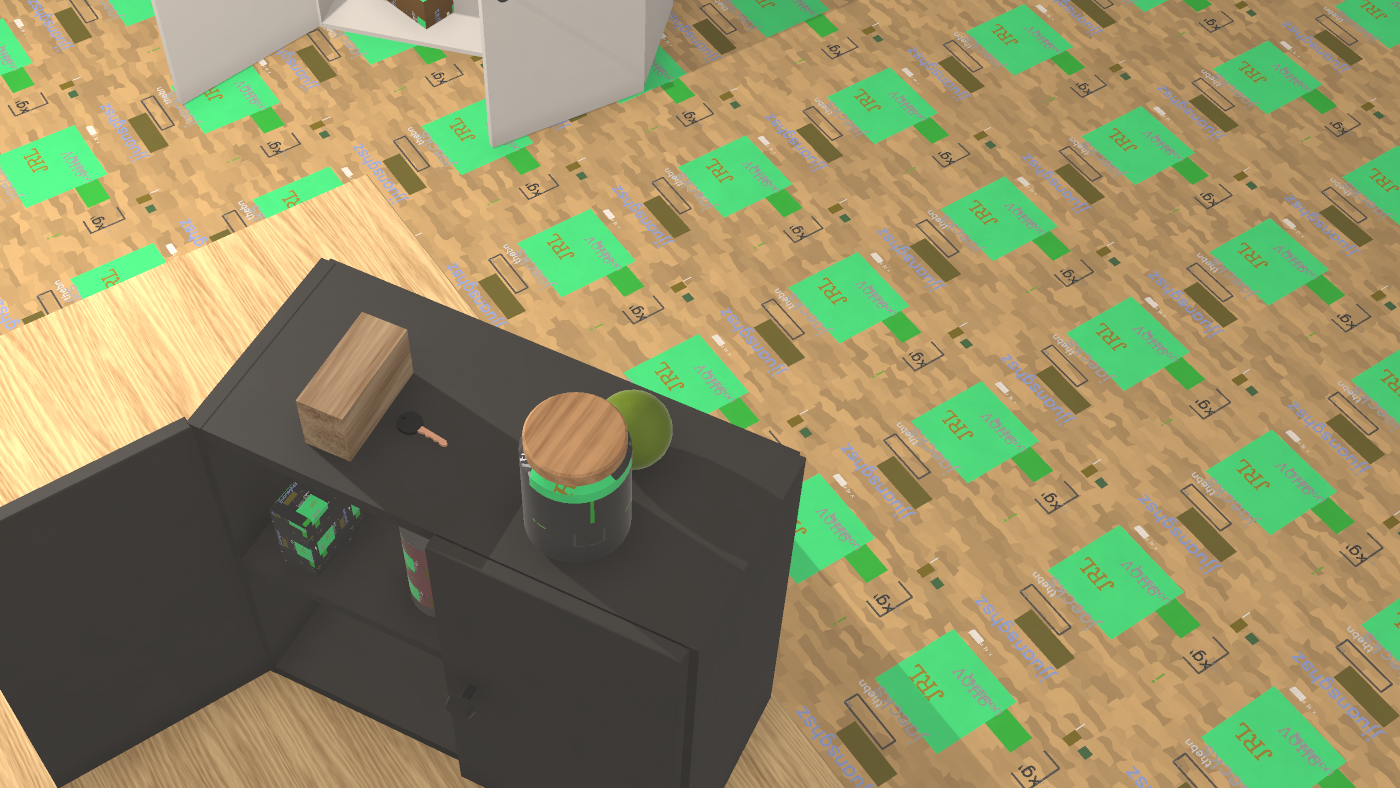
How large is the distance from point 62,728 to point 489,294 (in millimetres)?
1425

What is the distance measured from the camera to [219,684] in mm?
1840

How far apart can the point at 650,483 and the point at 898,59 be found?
2077mm

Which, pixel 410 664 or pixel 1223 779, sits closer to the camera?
pixel 410 664

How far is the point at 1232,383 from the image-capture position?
298.7 cm

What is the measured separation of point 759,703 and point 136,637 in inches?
23.99

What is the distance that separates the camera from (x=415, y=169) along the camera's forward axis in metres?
3.207

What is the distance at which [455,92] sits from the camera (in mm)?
3327

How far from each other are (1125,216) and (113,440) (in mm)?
1864

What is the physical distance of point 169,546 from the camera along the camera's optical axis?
163.0 centimetres

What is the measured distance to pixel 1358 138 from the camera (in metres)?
3.343

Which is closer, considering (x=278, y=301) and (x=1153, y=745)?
(x=278, y=301)

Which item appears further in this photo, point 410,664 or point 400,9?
point 400,9

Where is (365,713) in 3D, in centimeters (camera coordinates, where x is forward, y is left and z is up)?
(185.3, 34.3, -32.7)

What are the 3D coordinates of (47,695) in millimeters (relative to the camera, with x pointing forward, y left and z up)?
(1675, 604, -279)

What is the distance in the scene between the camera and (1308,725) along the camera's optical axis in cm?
261.5

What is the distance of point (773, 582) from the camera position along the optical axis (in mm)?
1626

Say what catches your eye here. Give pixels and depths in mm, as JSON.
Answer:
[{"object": "block", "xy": [355, 386], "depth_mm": 1491}, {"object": "jar", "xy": [576, 477], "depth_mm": 1369}]
